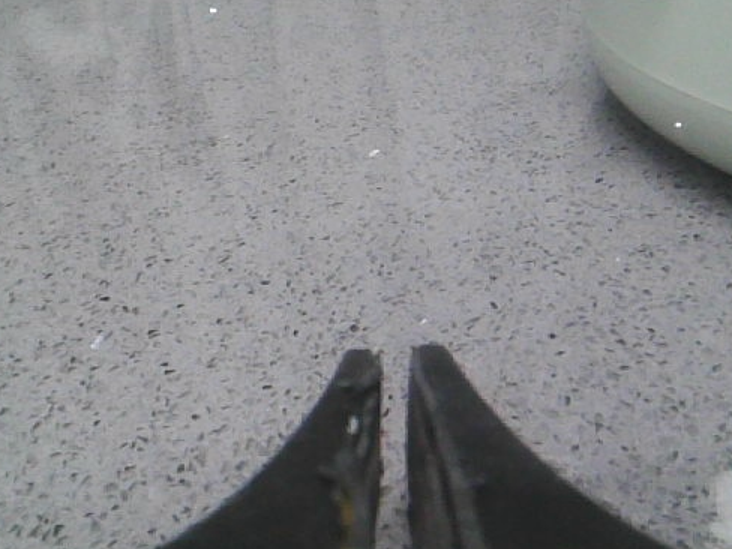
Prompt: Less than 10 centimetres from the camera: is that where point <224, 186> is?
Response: No.

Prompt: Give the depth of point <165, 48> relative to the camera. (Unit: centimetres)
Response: About 37.6 centimetres.

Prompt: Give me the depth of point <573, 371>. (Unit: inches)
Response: About 7.1 inches.

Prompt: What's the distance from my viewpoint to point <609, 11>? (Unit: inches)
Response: About 8.3 inches.

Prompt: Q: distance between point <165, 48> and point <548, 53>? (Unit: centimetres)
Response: About 19.2 centimetres.

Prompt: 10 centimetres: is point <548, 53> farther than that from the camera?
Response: Yes.

